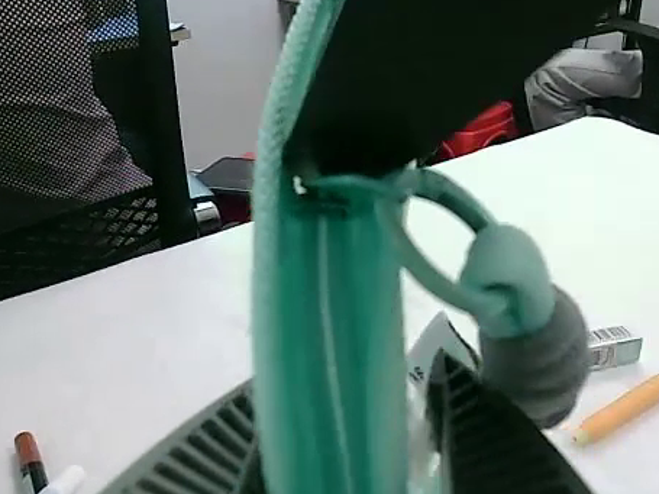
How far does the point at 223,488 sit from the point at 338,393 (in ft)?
0.07

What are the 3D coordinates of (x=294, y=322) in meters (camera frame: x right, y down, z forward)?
(-0.005, 0.011, 0.096)

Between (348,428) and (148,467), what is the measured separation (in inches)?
1.16

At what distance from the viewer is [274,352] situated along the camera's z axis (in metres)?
0.10

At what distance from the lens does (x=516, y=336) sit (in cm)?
10.6

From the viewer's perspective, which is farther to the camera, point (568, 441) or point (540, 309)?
point (568, 441)

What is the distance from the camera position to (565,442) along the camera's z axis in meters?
0.35

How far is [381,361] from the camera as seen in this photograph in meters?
0.10

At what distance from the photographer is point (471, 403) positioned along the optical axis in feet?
0.37

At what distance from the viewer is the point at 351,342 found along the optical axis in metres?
0.10

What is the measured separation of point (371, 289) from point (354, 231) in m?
0.01

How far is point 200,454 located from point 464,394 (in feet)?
0.15

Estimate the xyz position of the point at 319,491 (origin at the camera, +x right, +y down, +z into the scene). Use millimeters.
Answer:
(-2, 37, 100)

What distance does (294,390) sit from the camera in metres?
0.10

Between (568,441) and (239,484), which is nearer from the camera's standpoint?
(239,484)

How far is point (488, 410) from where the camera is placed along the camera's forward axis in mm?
110

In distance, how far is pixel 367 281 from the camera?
0.10m

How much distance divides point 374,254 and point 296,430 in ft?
0.09

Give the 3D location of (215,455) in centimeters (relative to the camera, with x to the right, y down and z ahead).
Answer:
(-1.7, 3.1, 9.8)

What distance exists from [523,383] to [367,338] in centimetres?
3.0
